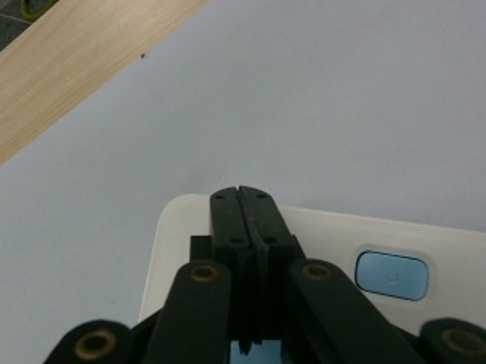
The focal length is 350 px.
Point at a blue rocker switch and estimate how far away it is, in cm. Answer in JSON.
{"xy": [393, 275], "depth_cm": 9.6}
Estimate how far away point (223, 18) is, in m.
0.17
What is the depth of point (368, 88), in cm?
13.8
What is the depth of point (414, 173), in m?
0.13
